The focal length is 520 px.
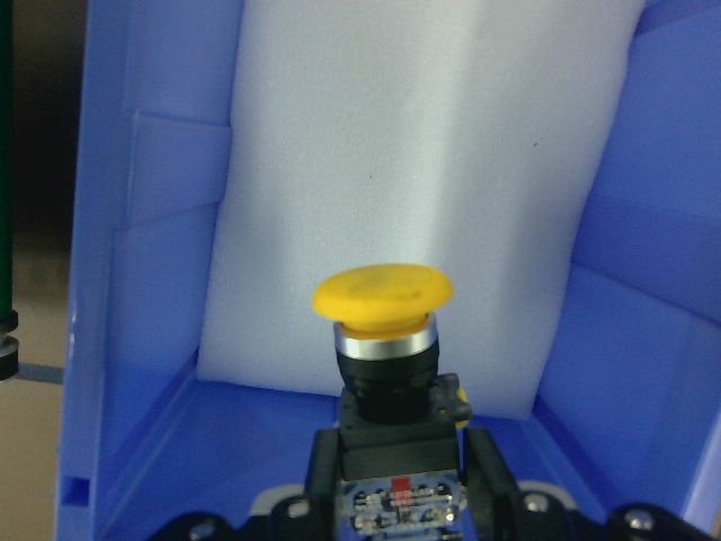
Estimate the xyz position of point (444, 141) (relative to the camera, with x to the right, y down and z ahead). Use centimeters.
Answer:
(3.8, -6.0, 24.3)

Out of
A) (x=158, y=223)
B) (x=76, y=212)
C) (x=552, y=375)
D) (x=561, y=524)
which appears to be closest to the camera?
(x=561, y=524)

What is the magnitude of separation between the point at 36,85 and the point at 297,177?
138 millimetres

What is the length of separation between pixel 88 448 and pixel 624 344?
0.197 m

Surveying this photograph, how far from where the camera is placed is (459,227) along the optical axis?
0.252 m

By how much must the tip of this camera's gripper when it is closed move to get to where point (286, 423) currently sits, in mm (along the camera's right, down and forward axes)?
(-47, 14, 86)

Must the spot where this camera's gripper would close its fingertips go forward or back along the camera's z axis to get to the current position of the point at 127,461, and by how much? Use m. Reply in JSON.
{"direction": "forward", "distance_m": 0.020}

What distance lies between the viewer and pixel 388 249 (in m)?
0.253

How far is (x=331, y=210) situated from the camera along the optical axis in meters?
0.248

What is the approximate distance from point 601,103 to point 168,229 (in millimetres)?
197

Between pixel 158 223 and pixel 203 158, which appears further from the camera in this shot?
pixel 203 158

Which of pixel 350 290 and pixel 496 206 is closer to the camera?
pixel 350 290

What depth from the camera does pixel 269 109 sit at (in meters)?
0.236

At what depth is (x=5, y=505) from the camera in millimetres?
309

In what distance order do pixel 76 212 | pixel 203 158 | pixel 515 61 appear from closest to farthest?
1. pixel 76 212
2. pixel 203 158
3. pixel 515 61

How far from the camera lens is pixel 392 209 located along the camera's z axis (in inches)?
9.80

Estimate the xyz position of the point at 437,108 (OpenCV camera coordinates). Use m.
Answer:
(0.034, -0.074, 0.239)

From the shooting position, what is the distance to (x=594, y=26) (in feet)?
0.767

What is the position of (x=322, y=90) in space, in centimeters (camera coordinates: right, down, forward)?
(-1.8, -8.1, 23.6)

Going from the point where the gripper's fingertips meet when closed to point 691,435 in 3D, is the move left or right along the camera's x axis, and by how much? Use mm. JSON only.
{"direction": "right", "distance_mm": 96}

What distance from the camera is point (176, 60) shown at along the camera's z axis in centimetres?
16.0

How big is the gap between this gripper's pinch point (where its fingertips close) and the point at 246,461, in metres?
0.088

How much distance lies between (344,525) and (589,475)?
0.126 meters

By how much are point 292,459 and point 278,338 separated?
59 millimetres

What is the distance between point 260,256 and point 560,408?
0.161 meters

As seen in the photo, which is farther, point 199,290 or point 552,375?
point 552,375

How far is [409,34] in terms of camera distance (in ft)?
0.760
